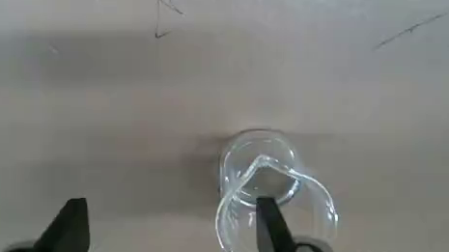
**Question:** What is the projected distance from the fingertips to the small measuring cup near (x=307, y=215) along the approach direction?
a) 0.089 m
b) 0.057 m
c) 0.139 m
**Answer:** b

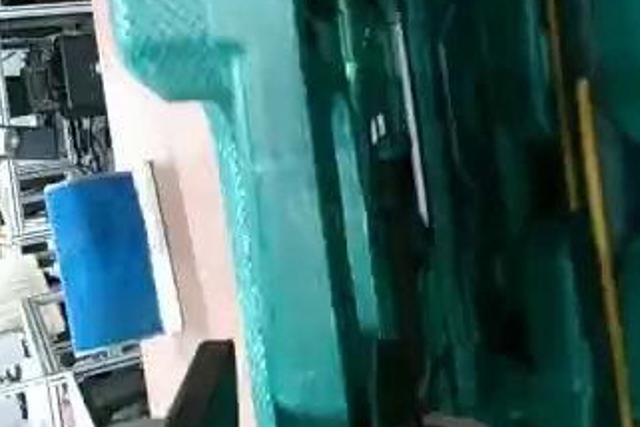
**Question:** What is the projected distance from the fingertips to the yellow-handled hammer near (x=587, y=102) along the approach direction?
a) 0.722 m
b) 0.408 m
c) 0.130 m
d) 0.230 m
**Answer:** c

